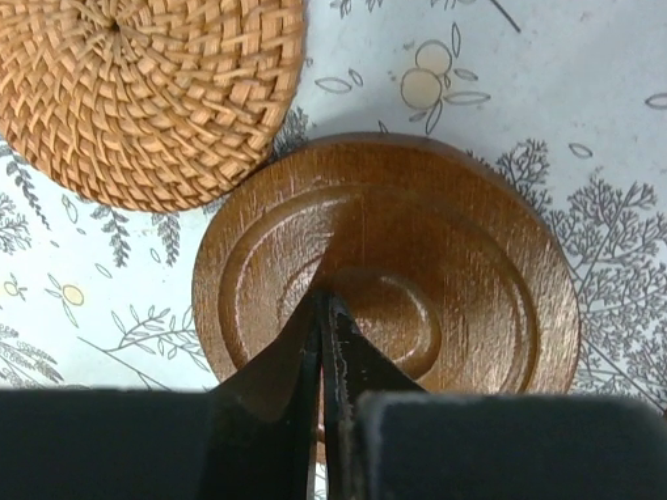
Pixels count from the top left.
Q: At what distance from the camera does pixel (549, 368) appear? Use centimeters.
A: Estimated at 13 centimeters.
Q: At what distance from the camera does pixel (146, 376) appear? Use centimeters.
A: Estimated at 19 centimeters.
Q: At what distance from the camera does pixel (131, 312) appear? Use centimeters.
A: Estimated at 18 centimeters.
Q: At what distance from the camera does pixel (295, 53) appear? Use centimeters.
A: Estimated at 12 centimeters.
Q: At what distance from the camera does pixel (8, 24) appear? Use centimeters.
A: Estimated at 14 centimeters.
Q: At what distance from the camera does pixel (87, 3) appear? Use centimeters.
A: Estimated at 13 centimeters.
